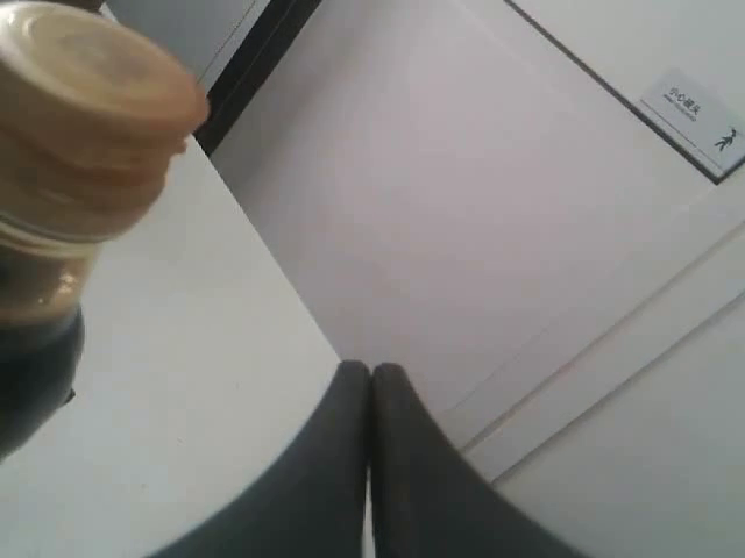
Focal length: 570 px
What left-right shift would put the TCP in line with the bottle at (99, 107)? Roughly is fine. Left 0.05m.
